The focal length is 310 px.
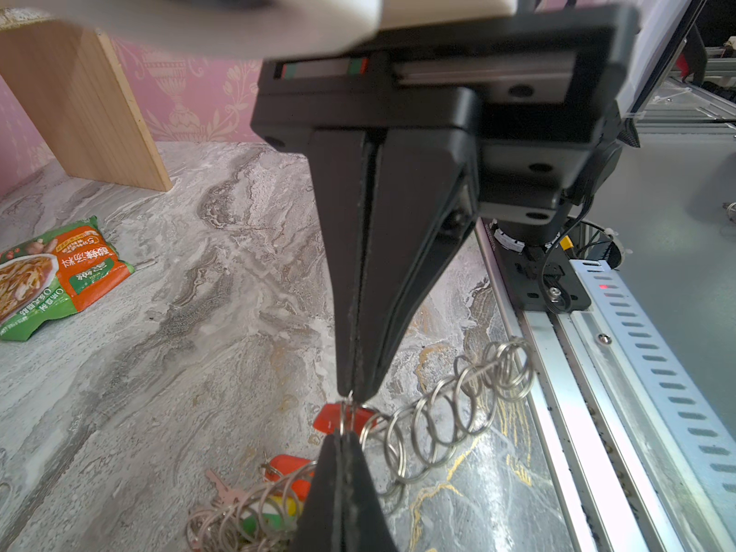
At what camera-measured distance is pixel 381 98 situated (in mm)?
83

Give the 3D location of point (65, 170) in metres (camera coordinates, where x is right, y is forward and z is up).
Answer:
(-0.494, 0.462, 0.161)

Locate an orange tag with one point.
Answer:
(287, 471)

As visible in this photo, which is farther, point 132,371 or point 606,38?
point 132,371

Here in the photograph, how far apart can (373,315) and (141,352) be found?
276mm

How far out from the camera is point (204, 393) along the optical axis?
0.800ft

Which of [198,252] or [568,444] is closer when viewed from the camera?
[568,444]

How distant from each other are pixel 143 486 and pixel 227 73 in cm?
60.1

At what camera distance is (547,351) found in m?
0.286

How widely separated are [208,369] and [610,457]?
315mm

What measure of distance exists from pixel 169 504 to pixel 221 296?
0.169 metres

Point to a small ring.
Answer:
(347,415)

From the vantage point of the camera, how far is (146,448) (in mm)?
215

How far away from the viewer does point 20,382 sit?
0.793ft

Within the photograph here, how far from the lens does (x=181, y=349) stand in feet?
0.886

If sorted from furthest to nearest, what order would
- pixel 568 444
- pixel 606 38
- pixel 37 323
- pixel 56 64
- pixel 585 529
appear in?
pixel 56 64 → pixel 37 323 → pixel 568 444 → pixel 585 529 → pixel 606 38

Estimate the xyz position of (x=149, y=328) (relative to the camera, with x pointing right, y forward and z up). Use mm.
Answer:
(-212, 283, -47)

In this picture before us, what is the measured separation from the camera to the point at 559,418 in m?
0.248

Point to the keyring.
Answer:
(439, 420)

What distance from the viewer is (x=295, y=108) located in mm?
93
